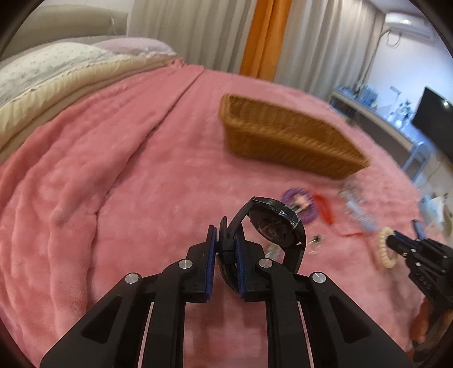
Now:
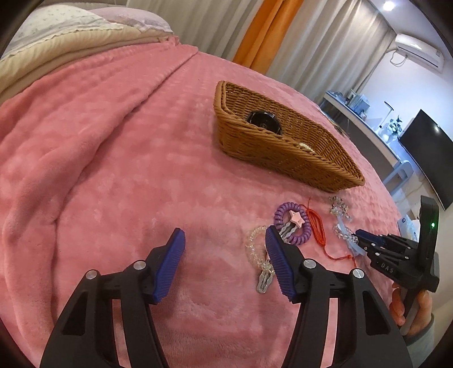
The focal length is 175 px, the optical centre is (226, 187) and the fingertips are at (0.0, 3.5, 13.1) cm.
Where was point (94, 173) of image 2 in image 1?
[126, 179]
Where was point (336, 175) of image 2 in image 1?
[340, 161]
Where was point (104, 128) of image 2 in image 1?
[131, 144]
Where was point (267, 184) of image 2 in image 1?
[275, 175]
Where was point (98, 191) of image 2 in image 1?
[131, 191]
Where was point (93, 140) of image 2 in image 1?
[124, 153]
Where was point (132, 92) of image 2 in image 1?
[150, 114]
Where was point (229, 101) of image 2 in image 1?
[234, 110]
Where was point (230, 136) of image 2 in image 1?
[238, 140]
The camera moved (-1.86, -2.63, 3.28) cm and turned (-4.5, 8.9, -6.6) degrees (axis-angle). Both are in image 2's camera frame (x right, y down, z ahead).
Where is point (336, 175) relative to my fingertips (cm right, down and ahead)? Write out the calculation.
In image 1: (340, 161)
Lens distortion: significant, but it mostly cancels in the depth
Corrected for the turn = (340, 161) rotated by (4.5, -8.9, 6.6) degrees = (308, 160)
Disparity in x = 308 - 336 = -28 px
Pixels from centre = 308 - 226 = 82 px
Depth = (focal length * move right - pixels from centre * move ahead) / disparity = (175 * (-1.86) - 82 * 3.28) / (-28) = (-325.5 - 268.96) / (-28) = -594.46 / (-28) = 21.2 cm
Right of the camera ≈ 15.7 cm
Down from the camera ≈ -1.7 cm
Offset = (right, down, depth) - fingertips = (15.7, -1.7, 21.2) - (0.0, 3.5, 13.1) = (15.7, -5.2, 8.1) cm
Is that point where the fingertips would close? no
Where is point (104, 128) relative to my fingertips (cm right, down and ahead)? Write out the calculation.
In image 1: (131, 144)
Lens distortion: too large to triangulate
Estimated depth ≈ 13.9 cm
Right of the camera ≈ -12.5 cm
Down from the camera ≈ -6.1 cm
Offset = (right, down, depth) - fingertips = (-12.5, -6.1, 13.9) - (0.0, 3.5, 13.1) = (-12.5, -9.6, 0.8) cm
Is that point where the fingertips would close? no
